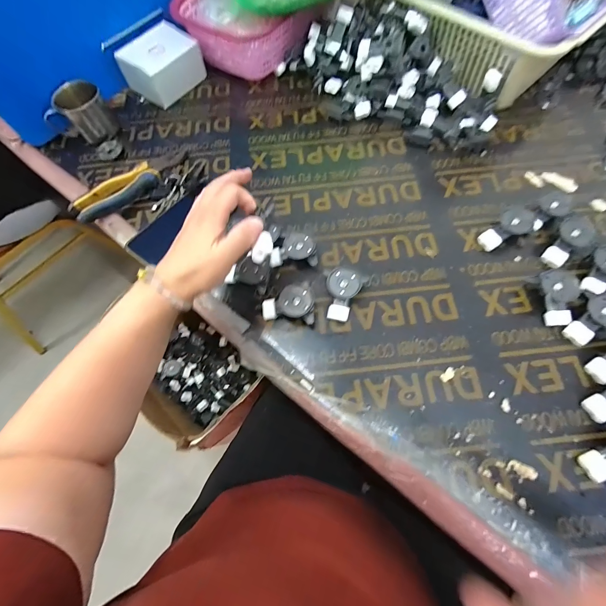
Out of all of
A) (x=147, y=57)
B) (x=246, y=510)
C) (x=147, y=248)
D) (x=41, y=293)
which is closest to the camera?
(x=246, y=510)

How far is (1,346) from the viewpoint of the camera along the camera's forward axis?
1094 mm

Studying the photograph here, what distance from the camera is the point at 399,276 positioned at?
1.363 ft

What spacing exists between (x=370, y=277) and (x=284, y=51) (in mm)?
489

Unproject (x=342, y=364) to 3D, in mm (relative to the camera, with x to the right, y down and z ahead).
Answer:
(49, 76, 373)

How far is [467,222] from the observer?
44.0 cm

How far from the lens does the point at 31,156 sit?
0.535 metres

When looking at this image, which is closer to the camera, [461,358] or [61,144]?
[461,358]

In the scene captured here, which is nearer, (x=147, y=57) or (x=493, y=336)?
(x=493, y=336)

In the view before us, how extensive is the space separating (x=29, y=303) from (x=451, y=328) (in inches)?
60.56

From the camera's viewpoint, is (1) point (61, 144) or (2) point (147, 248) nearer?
(2) point (147, 248)

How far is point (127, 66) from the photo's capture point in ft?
1.701

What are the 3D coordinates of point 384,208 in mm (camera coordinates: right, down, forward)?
(126, -145, 458)

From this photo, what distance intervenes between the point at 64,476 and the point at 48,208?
87.5 centimetres

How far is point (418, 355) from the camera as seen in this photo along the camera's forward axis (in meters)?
0.371

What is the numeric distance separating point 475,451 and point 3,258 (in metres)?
1.185

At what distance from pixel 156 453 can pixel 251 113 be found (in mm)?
1011

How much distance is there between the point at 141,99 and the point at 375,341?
2.079 ft

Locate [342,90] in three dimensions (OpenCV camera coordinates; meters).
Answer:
(0.073, -0.391, 0.548)

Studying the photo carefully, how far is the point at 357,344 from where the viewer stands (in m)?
0.381

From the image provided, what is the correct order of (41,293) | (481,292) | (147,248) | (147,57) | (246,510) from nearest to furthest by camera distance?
(246,510), (481,292), (147,248), (147,57), (41,293)

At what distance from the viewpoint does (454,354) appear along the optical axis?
0.369 meters

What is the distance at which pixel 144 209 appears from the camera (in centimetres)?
47.9
